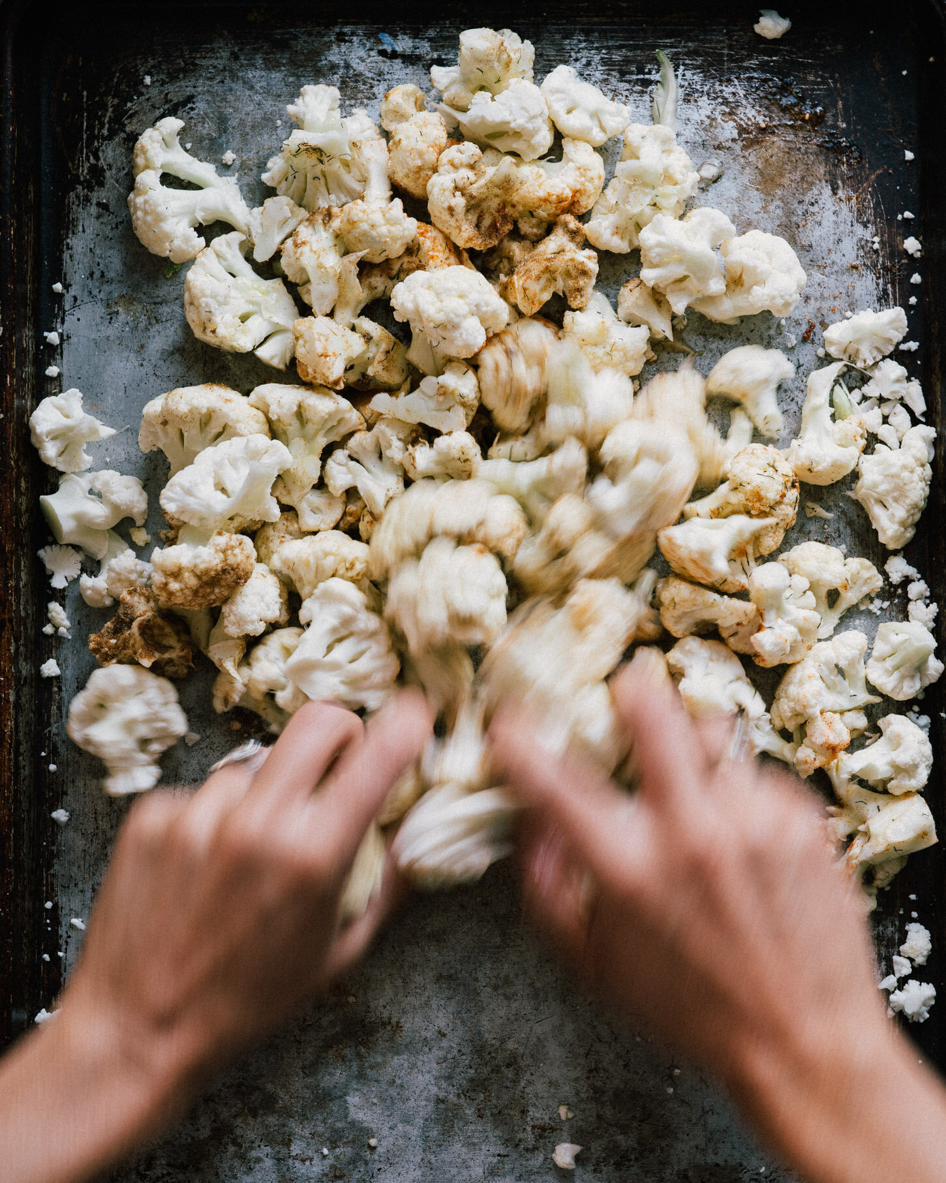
Question: What distance is the white cauliflower floret at [305, 442] from the camera at? I need it in cm. No need to be exact. Write numbers in words.
Answer: forty-one centimetres

Question: Does the pile of cauliflower at [492, 461] measure less than 10 centimetres from side to side? True or false?
Answer: false

